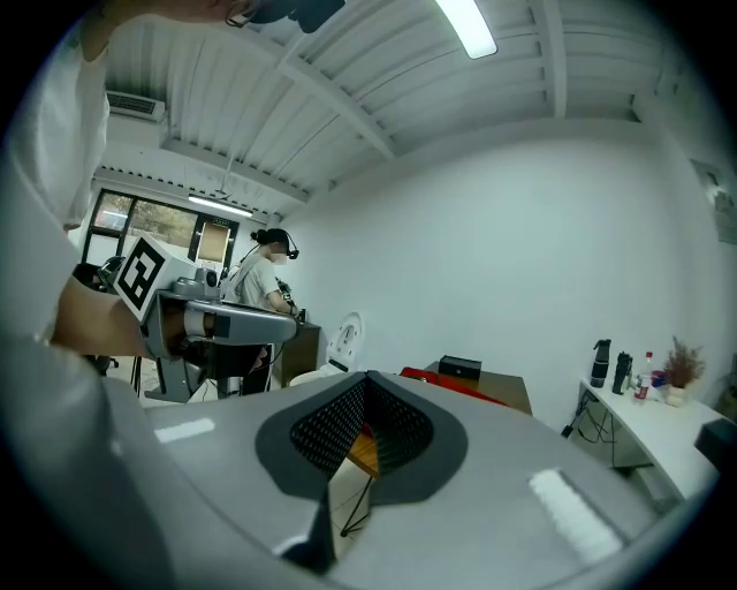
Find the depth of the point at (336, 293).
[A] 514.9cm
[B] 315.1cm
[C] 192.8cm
[C] 192.8cm

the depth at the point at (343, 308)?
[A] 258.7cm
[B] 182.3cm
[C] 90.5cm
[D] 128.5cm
[B] 182.3cm

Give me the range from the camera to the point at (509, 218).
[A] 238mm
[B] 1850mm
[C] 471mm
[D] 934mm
[D] 934mm

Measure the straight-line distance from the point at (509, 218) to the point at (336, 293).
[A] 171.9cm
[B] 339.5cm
[A] 171.9cm

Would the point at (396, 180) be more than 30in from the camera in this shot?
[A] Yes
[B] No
[A] Yes

